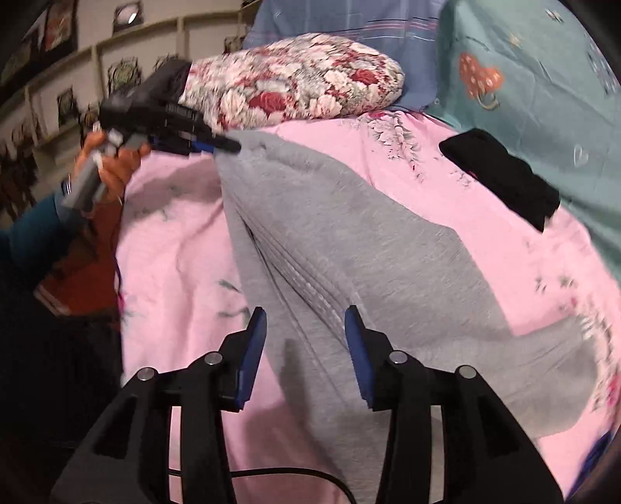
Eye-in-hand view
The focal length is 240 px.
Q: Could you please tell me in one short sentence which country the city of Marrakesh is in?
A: Marrakesh is in Morocco.
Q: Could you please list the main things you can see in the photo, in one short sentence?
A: I can see a grey garment, a floral pillow, a folded black cloth, pink bedding, blue and teal fabrics, and a hand holding a gripper device.
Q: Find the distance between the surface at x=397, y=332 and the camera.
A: 17.3 cm, roughly.
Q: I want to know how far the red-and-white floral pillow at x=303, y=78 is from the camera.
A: Looks like 46.8 cm.
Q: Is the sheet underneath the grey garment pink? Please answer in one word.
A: Yes
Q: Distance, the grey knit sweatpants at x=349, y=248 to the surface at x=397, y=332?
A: The distance is about 9.0 cm.
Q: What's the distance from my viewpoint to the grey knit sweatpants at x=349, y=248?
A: Approximately 22.4 cm.
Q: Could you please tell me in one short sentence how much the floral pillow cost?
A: I'm sorry, but I can't tell the pillow's price from a photo.
